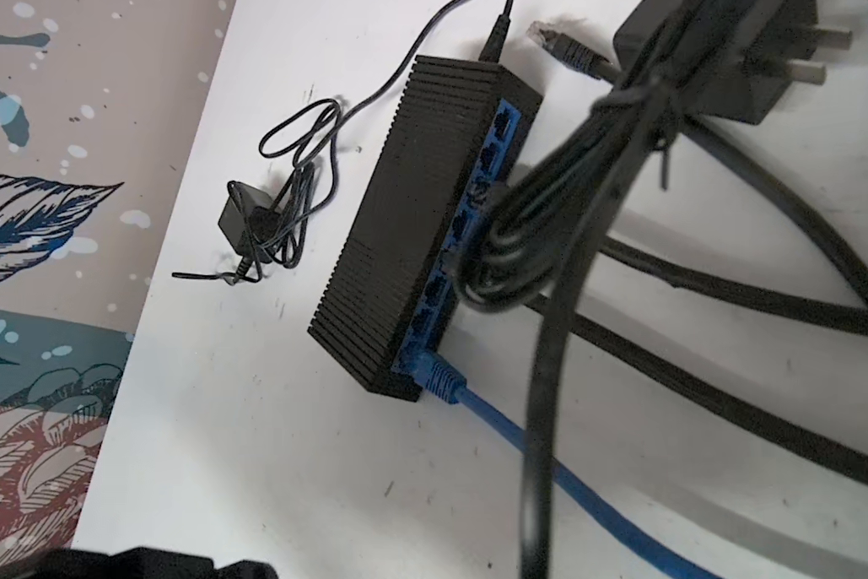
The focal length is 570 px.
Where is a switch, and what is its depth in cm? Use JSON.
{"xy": [397, 221], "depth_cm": 25.8}
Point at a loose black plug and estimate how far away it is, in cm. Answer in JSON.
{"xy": [563, 44], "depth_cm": 23.2}
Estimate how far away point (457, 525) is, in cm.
22.8
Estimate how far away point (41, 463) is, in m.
0.575
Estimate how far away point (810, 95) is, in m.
0.173
